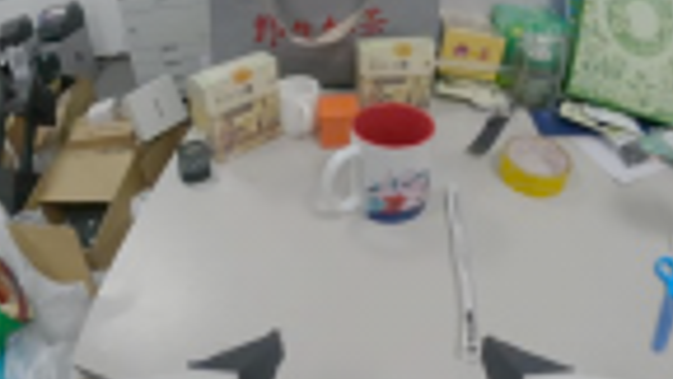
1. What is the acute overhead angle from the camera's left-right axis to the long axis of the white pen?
around 84 degrees
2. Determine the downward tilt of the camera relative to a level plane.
around 41 degrees
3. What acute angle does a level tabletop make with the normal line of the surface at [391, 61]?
around 5 degrees
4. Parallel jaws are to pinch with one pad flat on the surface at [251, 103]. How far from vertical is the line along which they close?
around 90 degrees
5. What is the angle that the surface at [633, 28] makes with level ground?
around 67 degrees
